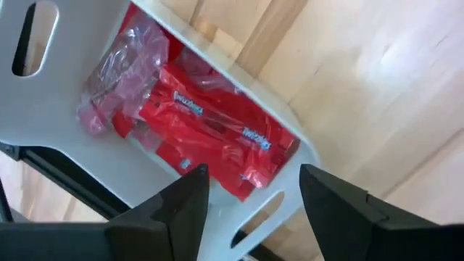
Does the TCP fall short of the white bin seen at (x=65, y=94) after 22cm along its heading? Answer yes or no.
No.

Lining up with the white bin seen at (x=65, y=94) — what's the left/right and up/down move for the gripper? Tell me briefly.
Slide 15.2cm to the left and 1.9cm up.

